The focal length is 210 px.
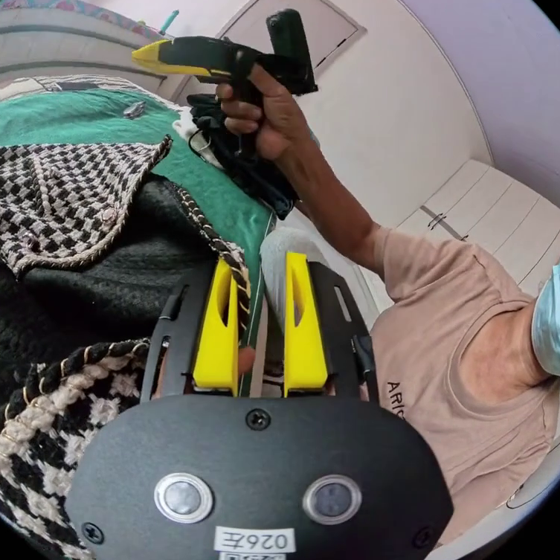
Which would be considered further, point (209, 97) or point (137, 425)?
point (209, 97)

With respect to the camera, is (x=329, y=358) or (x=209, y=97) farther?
(x=209, y=97)

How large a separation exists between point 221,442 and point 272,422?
14 millimetres

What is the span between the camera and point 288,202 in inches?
22.89

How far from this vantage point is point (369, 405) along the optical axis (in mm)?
53

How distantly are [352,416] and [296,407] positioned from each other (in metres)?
0.016

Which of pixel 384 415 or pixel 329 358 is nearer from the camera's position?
pixel 384 415

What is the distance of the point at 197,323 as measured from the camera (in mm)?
80

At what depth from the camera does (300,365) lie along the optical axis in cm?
7.1

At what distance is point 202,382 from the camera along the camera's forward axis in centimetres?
6.4

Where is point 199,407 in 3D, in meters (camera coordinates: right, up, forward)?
(-0.021, -0.035, 0.050)

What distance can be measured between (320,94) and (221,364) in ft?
7.823

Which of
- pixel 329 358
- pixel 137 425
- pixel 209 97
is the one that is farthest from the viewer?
pixel 209 97

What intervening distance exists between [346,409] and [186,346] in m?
0.058

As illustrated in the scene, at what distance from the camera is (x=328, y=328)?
0.274 feet

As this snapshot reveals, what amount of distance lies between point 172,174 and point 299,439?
49.5 centimetres

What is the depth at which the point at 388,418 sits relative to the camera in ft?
0.165

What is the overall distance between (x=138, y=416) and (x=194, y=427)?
0.017 metres

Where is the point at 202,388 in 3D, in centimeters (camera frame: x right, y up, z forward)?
(-2.5, -3.7, 6.4)

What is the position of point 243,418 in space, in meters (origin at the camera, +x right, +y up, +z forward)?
(-0.009, -0.037, 0.049)

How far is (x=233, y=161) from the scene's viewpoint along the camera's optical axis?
51.8 cm

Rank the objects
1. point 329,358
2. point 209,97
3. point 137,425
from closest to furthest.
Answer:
point 137,425 < point 329,358 < point 209,97

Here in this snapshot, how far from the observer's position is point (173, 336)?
7.4 cm
